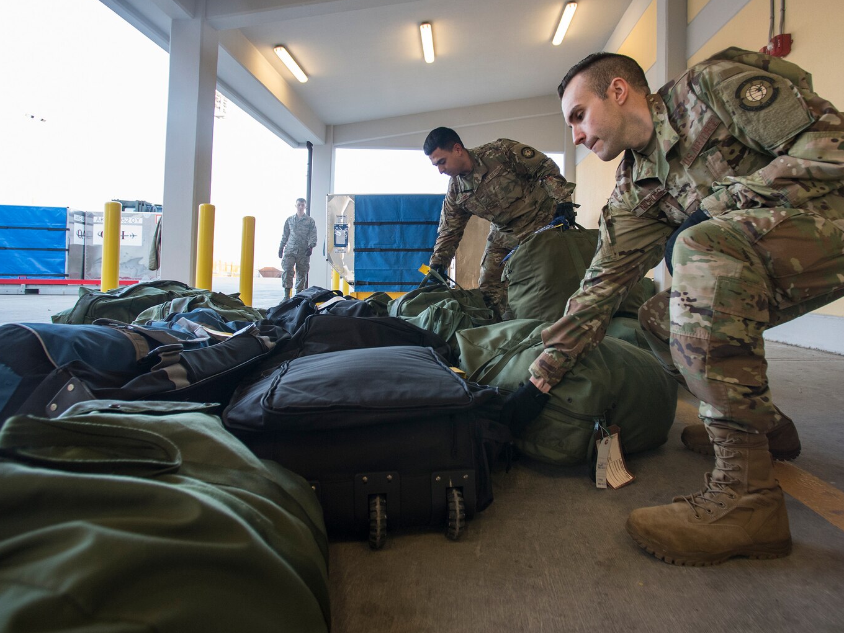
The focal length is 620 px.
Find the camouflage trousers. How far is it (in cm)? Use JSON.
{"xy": [761, 297], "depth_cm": 109.4}
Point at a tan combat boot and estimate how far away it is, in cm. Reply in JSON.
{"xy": [721, 509], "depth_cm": 102.1}
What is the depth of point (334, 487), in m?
1.02
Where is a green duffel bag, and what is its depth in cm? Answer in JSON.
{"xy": [577, 394], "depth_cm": 129.8}
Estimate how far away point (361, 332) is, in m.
1.80
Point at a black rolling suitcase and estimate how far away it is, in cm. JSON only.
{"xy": [376, 437], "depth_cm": 105.2}
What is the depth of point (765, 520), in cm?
100.6
